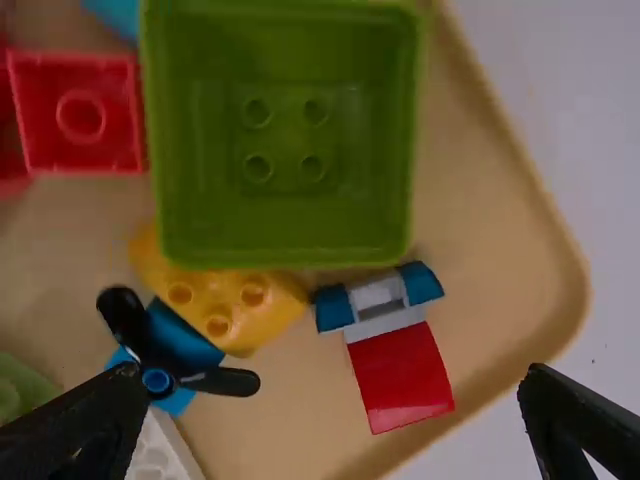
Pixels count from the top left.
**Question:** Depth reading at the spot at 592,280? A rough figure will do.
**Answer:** 17 cm

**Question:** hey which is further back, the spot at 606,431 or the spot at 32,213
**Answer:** The spot at 32,213

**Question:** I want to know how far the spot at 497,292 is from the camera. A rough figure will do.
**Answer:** 17 cm

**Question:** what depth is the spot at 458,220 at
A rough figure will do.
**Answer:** 16 cm

